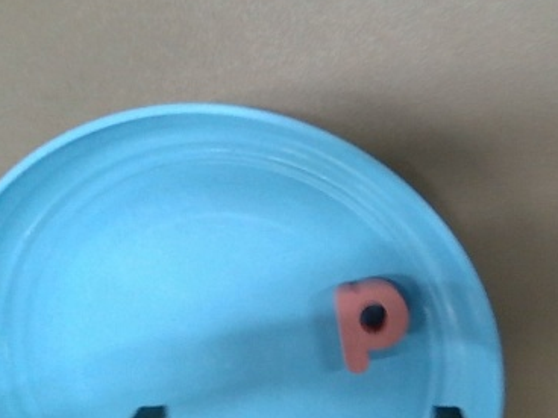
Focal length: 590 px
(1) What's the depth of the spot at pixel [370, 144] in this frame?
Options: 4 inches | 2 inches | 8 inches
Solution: 8 inches
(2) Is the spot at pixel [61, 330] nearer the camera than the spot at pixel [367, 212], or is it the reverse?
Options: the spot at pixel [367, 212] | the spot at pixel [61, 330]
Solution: the spot at pixel [367, 212]
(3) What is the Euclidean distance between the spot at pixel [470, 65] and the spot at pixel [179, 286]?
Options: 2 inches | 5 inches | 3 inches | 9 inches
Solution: 5 inches
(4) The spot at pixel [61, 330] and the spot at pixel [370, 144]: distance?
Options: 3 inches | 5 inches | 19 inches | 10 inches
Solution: 5 inches
